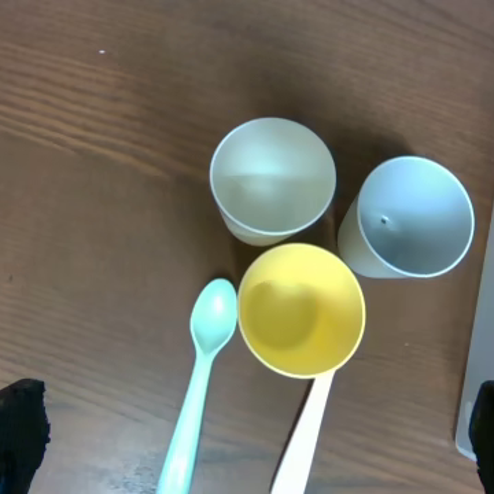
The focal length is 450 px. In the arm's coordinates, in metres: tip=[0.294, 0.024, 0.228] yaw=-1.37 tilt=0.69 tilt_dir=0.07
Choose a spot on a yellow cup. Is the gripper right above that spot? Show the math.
Yellow cup: at (301, 309)
Going straight down, the gripper lands at: (214, 367)
Gap right in the picture ≈ 0.064 m
Gap up in the picture ≈ 0.043 m
Picture right, in the arm's axes = (cos(yaw), sin(yaw)) = (cos(-1.37), sin(-1.37)) = (0.199, -0.980)
Picture up, in the arm's axes = (-sin(yaw), cos(yaw)) = (0.980, 0.199)
Move = gap right × picture right + gap up × picture up = 0.064 × (0.199, -0.980) + 0.043 × (0.980, 0.199) = (0.055, -0.054) m
Goal = tip + move = (0.294, 0.024) + (0.055, -0.054) = (0.349, -0.030) m
Length of the move = √(0.055² + (-0.054)²) = 0.077 m
Lined up (within 0.02 m)? 0.077 ≥ 0.02, so no
